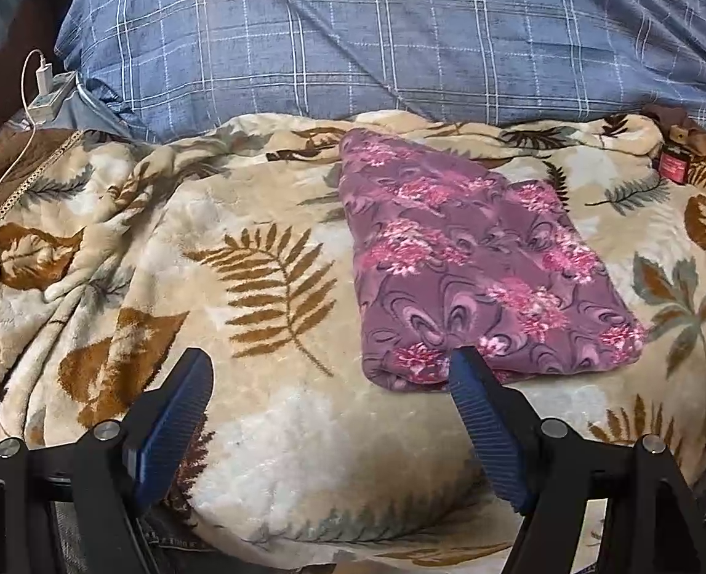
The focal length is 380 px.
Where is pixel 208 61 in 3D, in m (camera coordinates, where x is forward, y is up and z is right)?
(0.478, 0.345, -0.223)

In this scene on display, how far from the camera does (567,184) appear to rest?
0.412m

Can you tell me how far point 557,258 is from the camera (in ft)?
0.848

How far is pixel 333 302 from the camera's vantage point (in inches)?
12.31

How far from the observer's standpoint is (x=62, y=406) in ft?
0.777

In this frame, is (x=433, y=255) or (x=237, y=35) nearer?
(x=433, y=255)

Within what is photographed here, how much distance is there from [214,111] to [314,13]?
21.7 centimetres

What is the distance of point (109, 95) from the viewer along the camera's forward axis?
1.598ft

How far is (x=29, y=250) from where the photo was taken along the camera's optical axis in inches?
12.56

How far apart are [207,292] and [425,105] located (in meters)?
0.400

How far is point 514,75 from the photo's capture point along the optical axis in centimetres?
45.8

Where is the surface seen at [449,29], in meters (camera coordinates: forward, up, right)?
(0.441, 0.366, 0.146)

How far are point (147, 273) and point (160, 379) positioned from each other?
106mm

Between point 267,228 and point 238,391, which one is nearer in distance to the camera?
point 238,391

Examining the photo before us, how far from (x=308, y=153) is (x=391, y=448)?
0.366 meters

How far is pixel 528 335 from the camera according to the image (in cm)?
21.0

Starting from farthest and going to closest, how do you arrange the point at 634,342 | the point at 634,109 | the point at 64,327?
the point at 634,109
the point at 64,327
the point at 634,342

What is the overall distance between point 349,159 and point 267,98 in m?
0.228

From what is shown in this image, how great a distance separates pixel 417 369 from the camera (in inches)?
8.60

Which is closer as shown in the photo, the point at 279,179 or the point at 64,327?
the point at 64,327

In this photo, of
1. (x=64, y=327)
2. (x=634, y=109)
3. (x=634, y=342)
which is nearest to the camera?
(x=634, y=342)

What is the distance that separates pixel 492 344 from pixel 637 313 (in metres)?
0.196

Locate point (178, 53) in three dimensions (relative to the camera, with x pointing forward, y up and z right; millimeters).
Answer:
(471, 367, -276)
